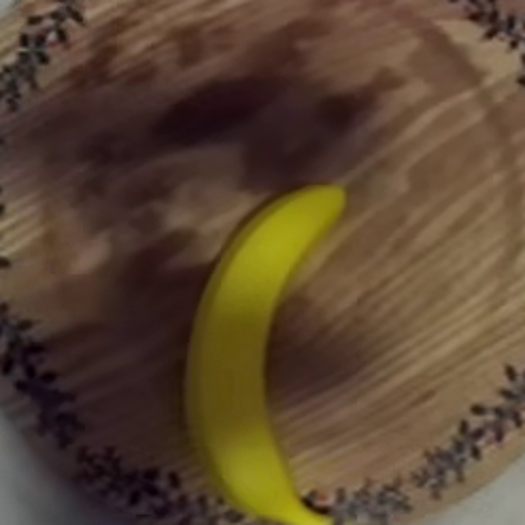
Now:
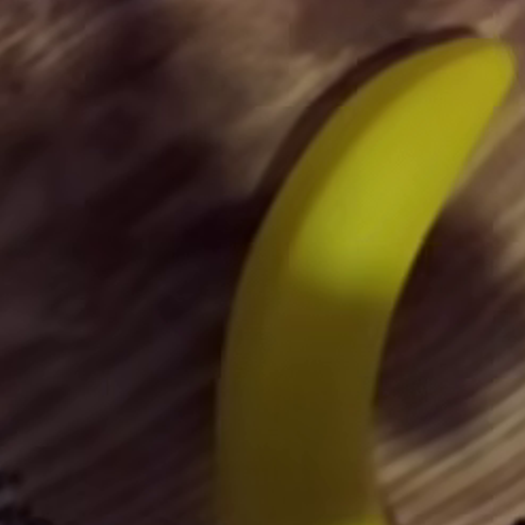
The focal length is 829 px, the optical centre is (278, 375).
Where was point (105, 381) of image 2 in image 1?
[128, 349]
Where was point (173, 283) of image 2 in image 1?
[169, 301]
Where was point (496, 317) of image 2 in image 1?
[339, 333]
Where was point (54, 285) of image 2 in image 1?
[108, 295]
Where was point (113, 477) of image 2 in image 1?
[125, 403]
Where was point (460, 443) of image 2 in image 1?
[318, 404]
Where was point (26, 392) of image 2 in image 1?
[84, 350]
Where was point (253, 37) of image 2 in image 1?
[221, 181]
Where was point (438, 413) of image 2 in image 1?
[306, 385]
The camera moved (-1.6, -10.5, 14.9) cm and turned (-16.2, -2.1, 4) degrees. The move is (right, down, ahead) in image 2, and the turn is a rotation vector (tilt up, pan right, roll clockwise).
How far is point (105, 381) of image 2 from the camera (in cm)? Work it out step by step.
Same point in image 1: (128, 349)
Lens distortion: small
With the camera's turn undone = (128, 349) rotated by (16.2, 2.1, -4) degrees = (143, 117)
Shift in y = 117 - 381 = -264 px
Pixels from centre = 117 - 375 = -258 px
Depth = (focal length × move down - pixels from centre × move ahead) / shift = (829 × (-10.5) - (-258) × 14.9) / (-264) = (-8704.5 - (-3844.2)) / (-264) = -4860.3 / (-264) = 18.4 cm
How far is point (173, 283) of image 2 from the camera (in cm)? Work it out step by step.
Same point in image 1: (169, 301)
Lens distortion: small
With the camera's turn undone = (169, 301) rotated by (16.2, 2.1, -4) degrees = (180, 60)
Shift in y = 60 - 283 = -223 px
Pixels from centre = 60 - 375 = -315 px
Depth = (focal length × move down - pixels from centre × move ahead) / shift = (829 × (-10.5) - (-315) × 14.9) / (-223) = (-8704.5 - (-4693.5)) / (-223) = -4011 / (-223) = 18.0 cm
